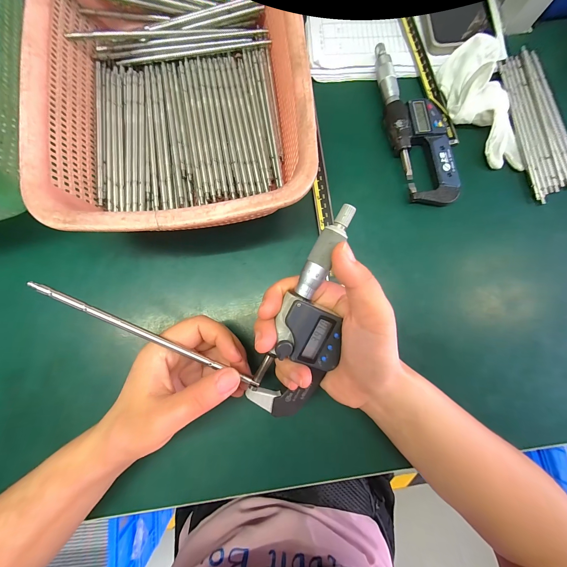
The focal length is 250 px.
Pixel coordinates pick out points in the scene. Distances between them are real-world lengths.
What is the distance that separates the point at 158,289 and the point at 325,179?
0.669 feet

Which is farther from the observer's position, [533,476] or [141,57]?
[141,57]

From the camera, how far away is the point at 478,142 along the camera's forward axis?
0.872 feet

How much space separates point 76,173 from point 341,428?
326 mm

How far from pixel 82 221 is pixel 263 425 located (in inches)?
8.62

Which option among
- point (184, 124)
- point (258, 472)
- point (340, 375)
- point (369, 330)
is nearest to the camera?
point (369, 330)

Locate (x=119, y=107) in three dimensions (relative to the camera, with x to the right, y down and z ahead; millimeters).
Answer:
(-164, -177, 256)

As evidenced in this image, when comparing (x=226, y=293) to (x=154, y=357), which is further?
(x=226, y=293)

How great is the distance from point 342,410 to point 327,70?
0.35 metres

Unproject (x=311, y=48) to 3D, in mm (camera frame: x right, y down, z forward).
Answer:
(31, -262, 284)

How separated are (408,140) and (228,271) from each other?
8.84 inches

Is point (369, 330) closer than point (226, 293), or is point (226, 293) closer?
point (369, 330)

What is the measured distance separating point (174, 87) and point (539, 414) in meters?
0.48

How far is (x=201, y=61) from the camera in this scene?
0.27 meters

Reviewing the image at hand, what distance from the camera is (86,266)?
0.25 metres

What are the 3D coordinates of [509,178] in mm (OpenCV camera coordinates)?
(236, -109, 266)

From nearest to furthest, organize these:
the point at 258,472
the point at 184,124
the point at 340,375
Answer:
the point at 340,375, the point at 258,472, the point at 184,124

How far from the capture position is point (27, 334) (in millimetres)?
241

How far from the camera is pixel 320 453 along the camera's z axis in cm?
22.8

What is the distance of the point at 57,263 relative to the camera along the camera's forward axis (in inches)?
10.00

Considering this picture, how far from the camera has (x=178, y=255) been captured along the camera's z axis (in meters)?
0.26

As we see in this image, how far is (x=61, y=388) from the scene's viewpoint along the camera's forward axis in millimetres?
236

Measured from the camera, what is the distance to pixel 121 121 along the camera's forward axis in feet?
0.83
